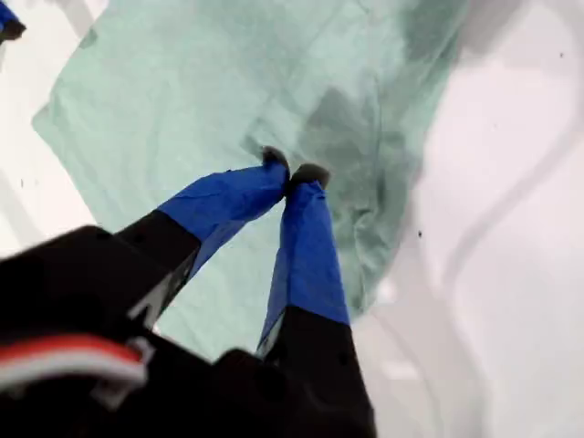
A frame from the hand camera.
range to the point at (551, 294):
21 centimeters
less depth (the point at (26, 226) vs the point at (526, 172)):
The point at (526, 172)
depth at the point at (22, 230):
48 centimeters
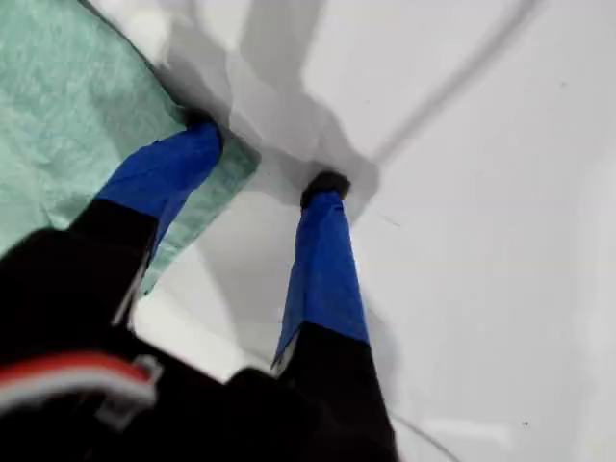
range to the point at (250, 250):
19 centimeters
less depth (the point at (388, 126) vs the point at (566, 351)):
The point at (388, 126)
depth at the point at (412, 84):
13 centimeters
